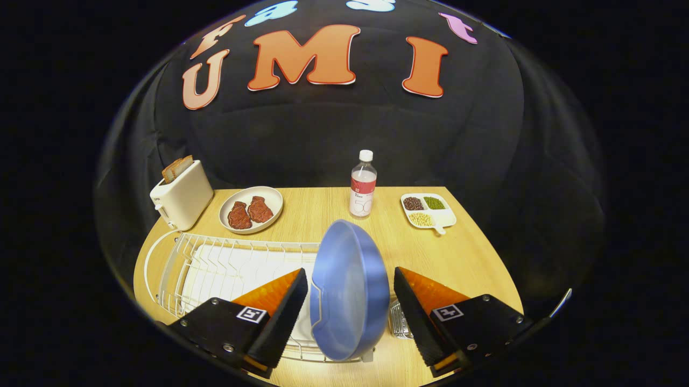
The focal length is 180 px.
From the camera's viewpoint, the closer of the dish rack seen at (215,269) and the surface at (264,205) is the dish rack seen at (215,269).
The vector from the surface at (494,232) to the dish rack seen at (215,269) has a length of one thousand eighty-nine millimetres.
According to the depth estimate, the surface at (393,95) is four hundred forty-four millimetres from the camera.
